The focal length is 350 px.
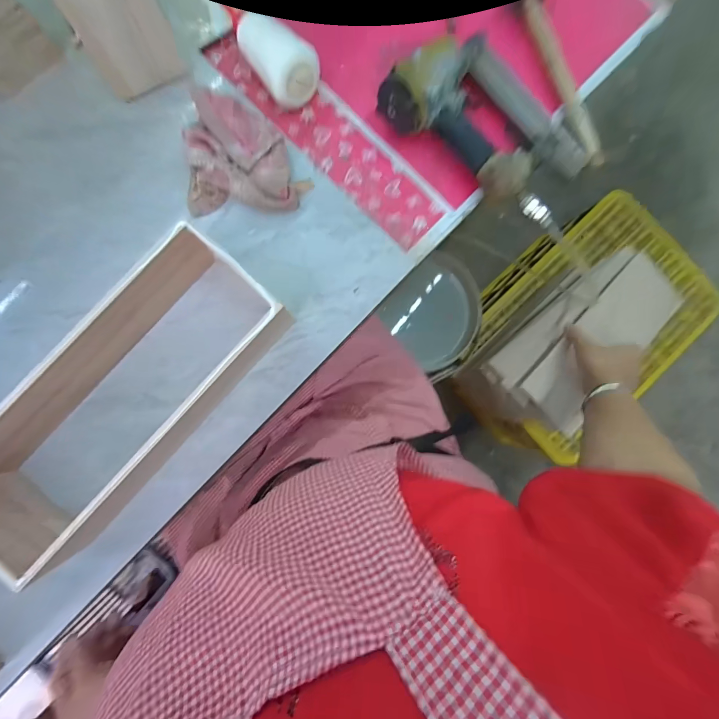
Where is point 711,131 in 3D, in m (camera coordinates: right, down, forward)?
(1.210, -0.784, 1.176)

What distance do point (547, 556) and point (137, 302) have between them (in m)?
0.400

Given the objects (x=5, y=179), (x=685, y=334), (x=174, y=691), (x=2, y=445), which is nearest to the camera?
(x=174, y=691)

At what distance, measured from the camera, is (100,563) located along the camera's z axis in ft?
1.280

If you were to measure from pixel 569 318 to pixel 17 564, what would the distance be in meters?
0.782

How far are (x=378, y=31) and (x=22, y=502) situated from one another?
68.5 centimetres

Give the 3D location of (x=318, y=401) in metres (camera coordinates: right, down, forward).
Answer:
(-0.055, 0.056, 0.462)

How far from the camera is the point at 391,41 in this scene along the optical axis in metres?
0.446

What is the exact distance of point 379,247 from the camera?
16.70 inches

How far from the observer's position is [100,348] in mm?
358

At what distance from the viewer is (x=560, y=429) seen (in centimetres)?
57.3

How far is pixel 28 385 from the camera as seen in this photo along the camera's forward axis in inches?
12.23

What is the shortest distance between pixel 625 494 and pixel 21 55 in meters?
0.713

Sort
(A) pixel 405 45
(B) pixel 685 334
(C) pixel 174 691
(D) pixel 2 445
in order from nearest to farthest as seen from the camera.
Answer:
1. (C) pixel 174 691
2. (D) pixel 2 445
3. (A) pixel 405 45
4. (B) pixel 685 334

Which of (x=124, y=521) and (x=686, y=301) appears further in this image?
(x=686, y=301)

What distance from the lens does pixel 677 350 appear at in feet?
2.777

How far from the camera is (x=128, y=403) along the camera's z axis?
39.4cm

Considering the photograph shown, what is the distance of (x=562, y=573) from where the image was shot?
16.7 centimetres

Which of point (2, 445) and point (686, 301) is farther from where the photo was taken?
point (686, 301)

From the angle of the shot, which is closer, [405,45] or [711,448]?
[405,45]

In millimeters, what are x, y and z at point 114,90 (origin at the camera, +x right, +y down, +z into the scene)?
(-282, -310, 399)

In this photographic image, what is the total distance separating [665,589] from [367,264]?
368mm

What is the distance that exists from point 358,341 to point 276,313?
0.592 feet
